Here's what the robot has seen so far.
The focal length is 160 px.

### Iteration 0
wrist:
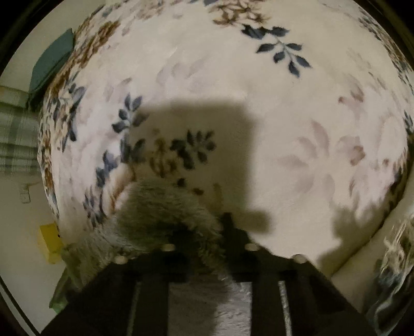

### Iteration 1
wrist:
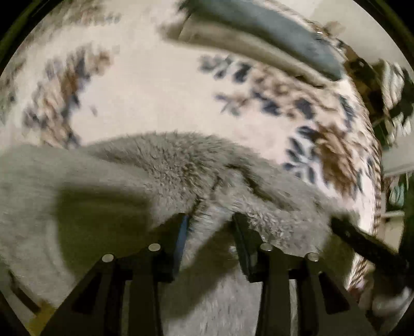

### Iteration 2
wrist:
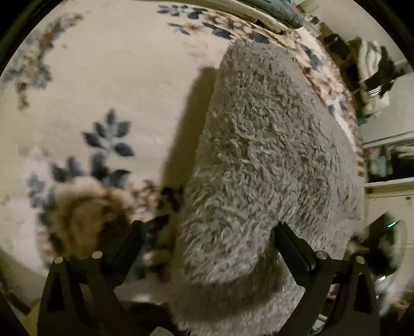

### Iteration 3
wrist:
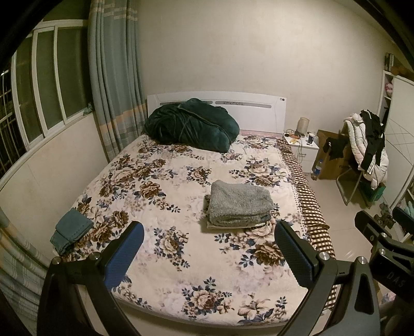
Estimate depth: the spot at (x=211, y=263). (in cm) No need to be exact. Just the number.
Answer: 64
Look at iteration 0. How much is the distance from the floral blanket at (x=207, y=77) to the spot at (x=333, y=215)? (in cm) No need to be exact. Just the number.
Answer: 17
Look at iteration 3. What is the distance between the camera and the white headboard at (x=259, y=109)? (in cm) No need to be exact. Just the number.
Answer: 170
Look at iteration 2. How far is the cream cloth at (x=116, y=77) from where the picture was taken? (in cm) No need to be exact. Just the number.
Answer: 11
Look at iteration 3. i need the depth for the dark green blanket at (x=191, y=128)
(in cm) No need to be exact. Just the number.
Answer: 142
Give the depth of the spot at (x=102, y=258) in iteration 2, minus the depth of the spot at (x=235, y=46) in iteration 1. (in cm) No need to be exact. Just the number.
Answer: -15
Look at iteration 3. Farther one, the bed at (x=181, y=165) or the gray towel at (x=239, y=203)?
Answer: bed
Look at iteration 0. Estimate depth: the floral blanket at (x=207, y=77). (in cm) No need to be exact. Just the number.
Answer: 13
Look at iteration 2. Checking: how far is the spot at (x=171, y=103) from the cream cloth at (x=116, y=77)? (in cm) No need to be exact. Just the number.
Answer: 6
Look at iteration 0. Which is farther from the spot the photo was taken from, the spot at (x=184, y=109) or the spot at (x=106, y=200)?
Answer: spot at (x=106, y=200)
